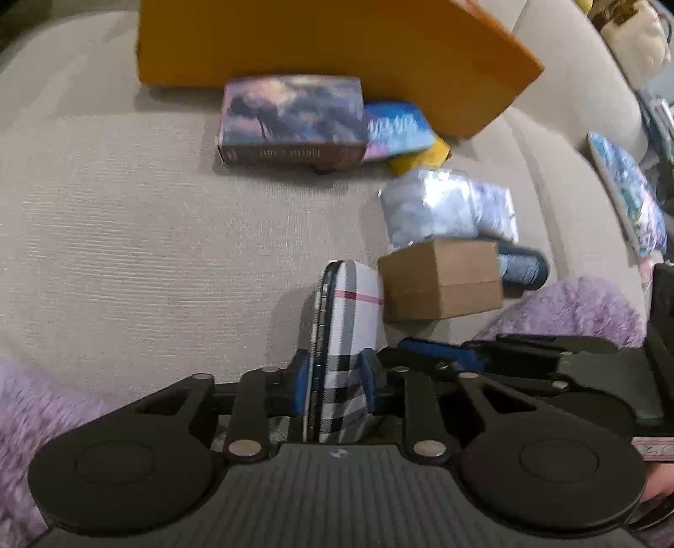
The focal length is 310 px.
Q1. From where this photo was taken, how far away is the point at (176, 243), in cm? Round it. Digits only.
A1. 15

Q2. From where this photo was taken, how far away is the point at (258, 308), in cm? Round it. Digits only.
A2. 16

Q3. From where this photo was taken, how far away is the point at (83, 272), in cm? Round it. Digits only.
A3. 12

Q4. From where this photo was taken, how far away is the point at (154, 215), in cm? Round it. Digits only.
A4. 14

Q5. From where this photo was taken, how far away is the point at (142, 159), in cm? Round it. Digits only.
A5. 15

